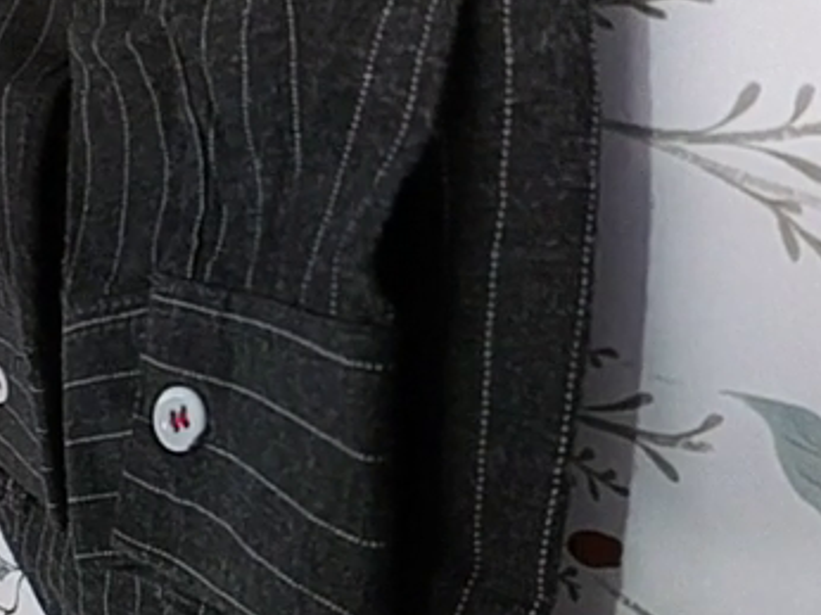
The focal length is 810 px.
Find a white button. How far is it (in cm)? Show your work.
Location: (176, 409)
Edge pixels: (179, 388), (179, 452)
Apparent size = 452 - 388 = 64 px
Physical size ~ 1.1 cm
Depth = focal length * physical size / apparent size = 810 * 1.1 / 64 = 13.9 cm
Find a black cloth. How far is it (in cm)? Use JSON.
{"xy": [276, 93], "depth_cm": 12.0}
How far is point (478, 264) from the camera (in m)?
0.095
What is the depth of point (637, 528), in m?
0.100
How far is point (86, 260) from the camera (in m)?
0.157
